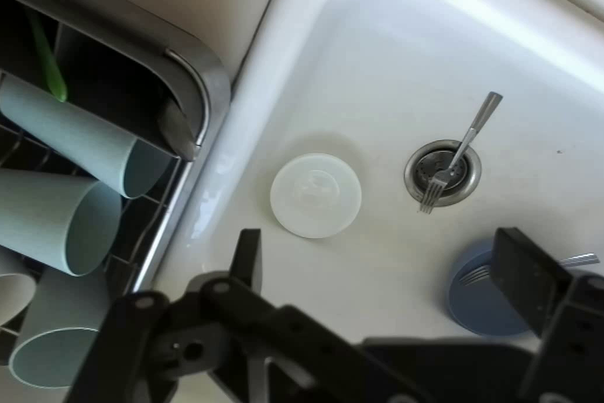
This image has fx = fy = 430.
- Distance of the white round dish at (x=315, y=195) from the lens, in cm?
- 65.0 centimeters
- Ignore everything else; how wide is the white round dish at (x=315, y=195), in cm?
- 13.9 centimeters
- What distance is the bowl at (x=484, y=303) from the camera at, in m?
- 0.701 meters
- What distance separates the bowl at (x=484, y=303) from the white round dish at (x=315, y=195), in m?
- 0.333 meters
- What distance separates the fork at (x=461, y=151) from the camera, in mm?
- 640 millimeters
